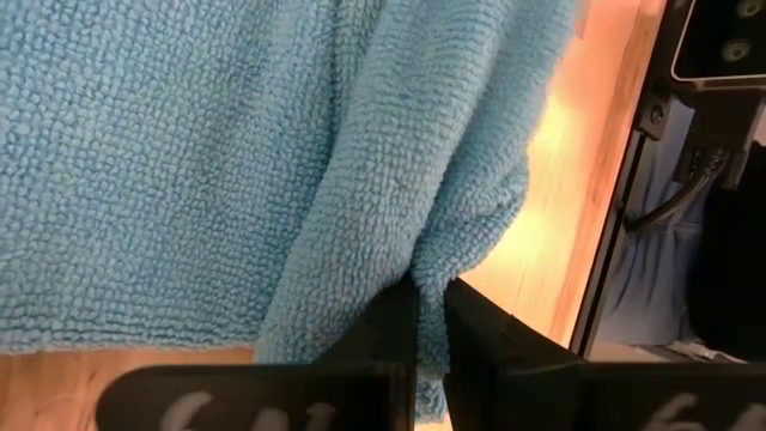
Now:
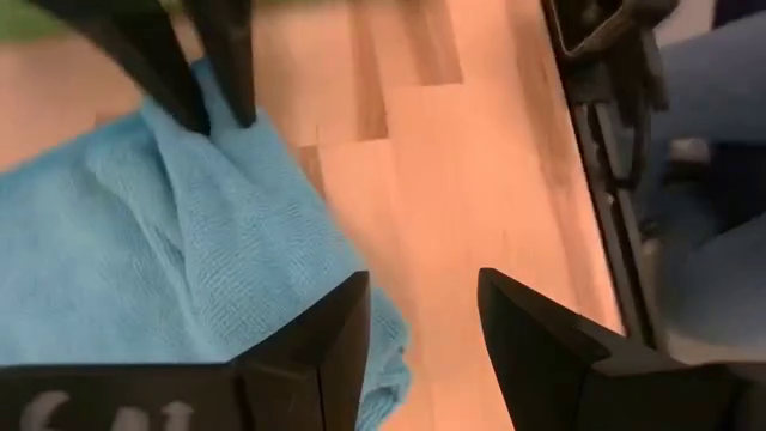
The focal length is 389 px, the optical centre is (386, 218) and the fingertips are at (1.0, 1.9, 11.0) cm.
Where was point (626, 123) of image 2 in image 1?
[677, 178]
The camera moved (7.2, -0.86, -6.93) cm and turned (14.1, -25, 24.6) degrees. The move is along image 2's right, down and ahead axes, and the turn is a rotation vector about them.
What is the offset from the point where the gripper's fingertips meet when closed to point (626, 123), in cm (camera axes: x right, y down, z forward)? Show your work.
Same point in image 1: (677, 178)
Lens distortion: small
Without the rotation = (677, 178) rotated by (-14.1, 25, -24.6) degrees = (1008, 44)
Parallax in x = 1008 - 626 = 382 px
Pixels from centre = 1008 - 386 = 622 px
Depth = (focal length * move right - pixels from centre * move ahead) / parallax = (389 * 7.2 - 622 * (-6.93)) / 382 = (2800.8 - (-4310.46)) / 382 = 7111.26 / 382 = 18.6 cm
Right of the camera = (x - centre x) * depth / focal length = (626 - 386) * 18.6 / 389 = 11.5 cm
Down from the camera = (y - centre y) * depth / focal length = (123 - 218) * 18.6 / 389 = -4.5 cm
From the fingertips = (right, down, depth) - fingertips = (11.5, -4.5, 18.6) - (1.0, 1.9, 11.0) = (10.5, -6.4, 7.6) cm
Between the fingers? no
